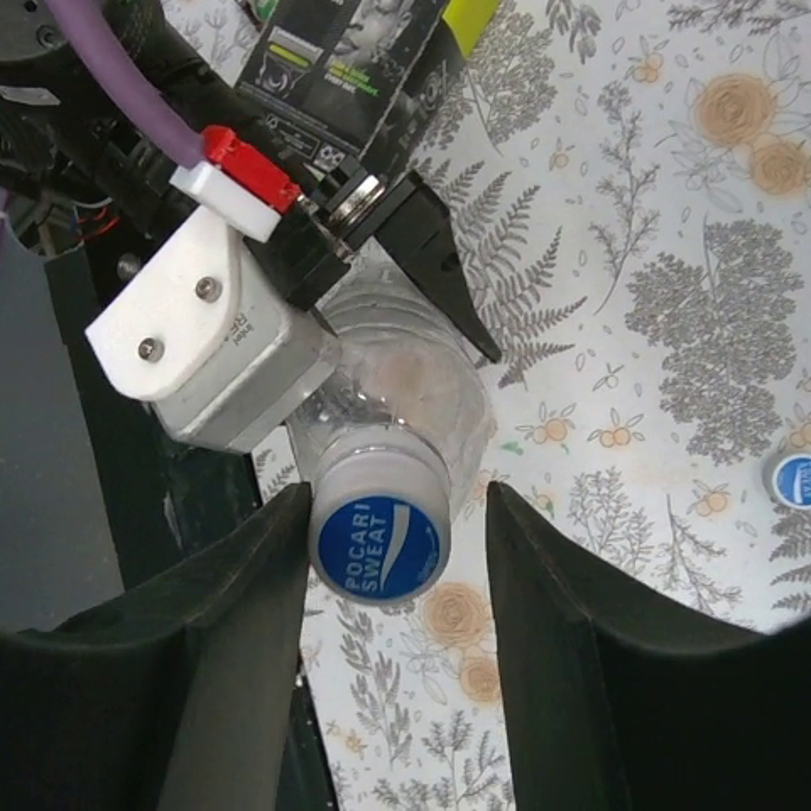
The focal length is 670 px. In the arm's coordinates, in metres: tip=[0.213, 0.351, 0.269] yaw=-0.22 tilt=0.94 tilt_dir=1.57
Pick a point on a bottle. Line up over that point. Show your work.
Bottle: at (389, 440)
Where the gripper would land: (399, 498)
Gap right in the picture: about -0.001 m
Gap up in the picture: about 0.013 m
Picture right, in the arm's axes = (cos(yaw), sin(yaw)) = (cos(-0.22), sin(-0.22)) = (0.976, -0.218)
Picture up, in the arm's axes = (-sin(yaw), cos(yaw)) = (0.218, 0.976)
Move = gap right * picture right + gap up * picture up = -0.001 * (0.976, -0.218) + 0.013 * (0.218, 0.976) = (0.002, 0.013) m
Goal = tip + move = (0.213, 0.351) + (0.002, 0.013) = (0.215, 0.364) m
Distance to move = sqrt(0.002^2 + 0.013^2) = 0.013 m
Lined up before moving (within 0.02 m)? 0.013 < 0.02, so yes
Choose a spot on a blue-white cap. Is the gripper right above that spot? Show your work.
Blue-white cap: at (801, 480)
Where the gripper would land: (399, 498)
Gap right in the picture: about 0.140 m
Gap up in the picture: about -0.009 m, ignoring height (the point only appears above the landing spot because of the viewpoint)
Picture right, in the arm's axes = (cos(yaw), sin(yaw)) = (cos(-0.22), sin(-0.22)) = (0.976, -0.218)
Picture up, in the arm's axes = (-sin(yaw), cos(yaw)) = (0.218, 0.976)
Move = gap right * picture right + gap up * picture up = 0.140 * (0.976, -0.218) + (-0.009) * (0.218, 0.976) = (0.135, -0.039) m
Goal = tip + move = (0.213, 0.351) + (0.135, -0.039) = (0.348, 0.312) m
Distance to move = sqrt(0.135^2 + (-0.039)^2) = 0.141 m
Lined up (within 0.02 m)? 0.141 >= 0.02, so no
